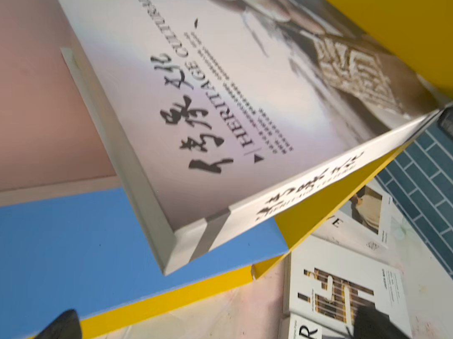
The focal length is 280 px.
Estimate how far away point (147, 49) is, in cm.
17.6
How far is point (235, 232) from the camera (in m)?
0.152
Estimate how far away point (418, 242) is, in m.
0.768
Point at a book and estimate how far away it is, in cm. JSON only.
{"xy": [337, 281], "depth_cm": 59.7}
